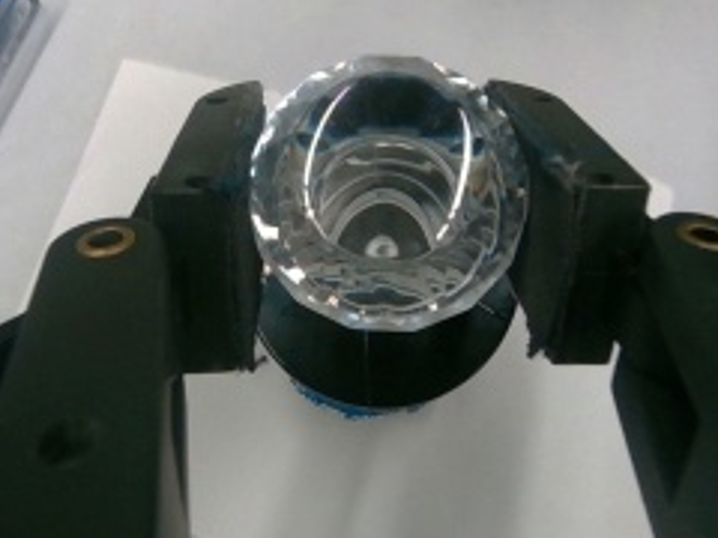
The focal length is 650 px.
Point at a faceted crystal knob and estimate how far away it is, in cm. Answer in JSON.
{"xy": [387, 201], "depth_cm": 9.7}
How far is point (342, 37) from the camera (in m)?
0.181
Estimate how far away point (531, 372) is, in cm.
14.6
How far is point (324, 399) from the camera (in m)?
0.107
